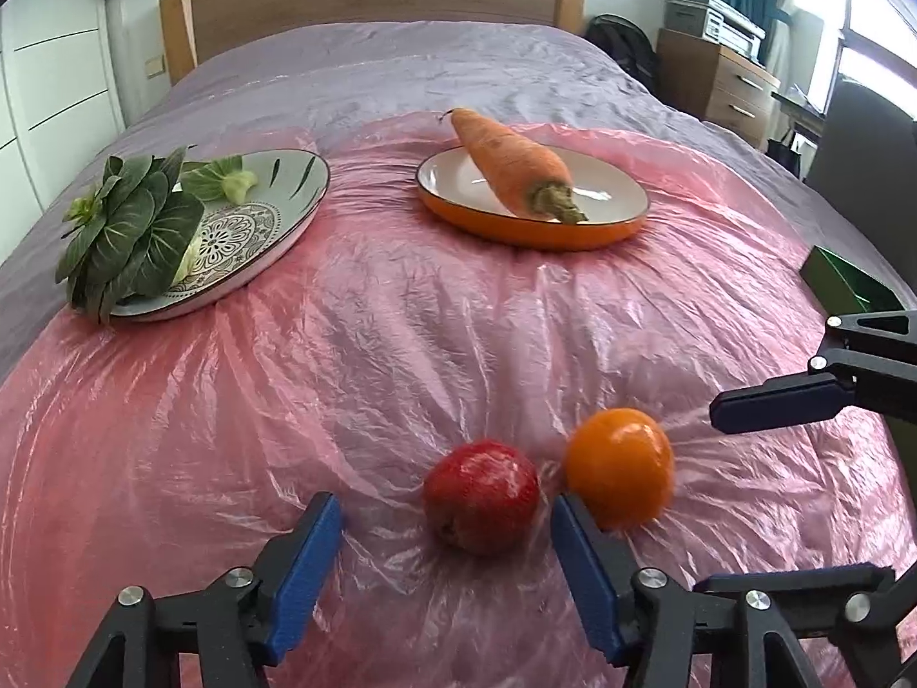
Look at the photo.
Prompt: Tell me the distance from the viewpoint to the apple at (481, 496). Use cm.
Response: 11 cm

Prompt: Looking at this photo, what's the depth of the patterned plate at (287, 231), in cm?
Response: 20 cm

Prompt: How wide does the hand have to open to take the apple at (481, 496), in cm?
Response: 4 cm

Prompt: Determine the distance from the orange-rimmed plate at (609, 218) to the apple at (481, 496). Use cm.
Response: 20 cm

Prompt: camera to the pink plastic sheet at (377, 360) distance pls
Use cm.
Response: 15 cm

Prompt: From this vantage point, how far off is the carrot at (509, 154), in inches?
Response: 8 in

